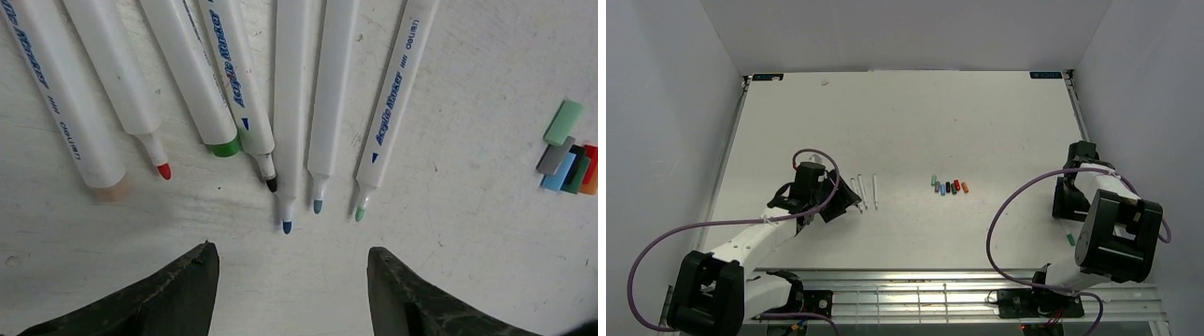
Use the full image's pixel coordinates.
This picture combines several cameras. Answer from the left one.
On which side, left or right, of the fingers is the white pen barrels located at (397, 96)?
Going by the photo, right.
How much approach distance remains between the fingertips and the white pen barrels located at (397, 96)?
Roughly 0.079m ahead of the tips.
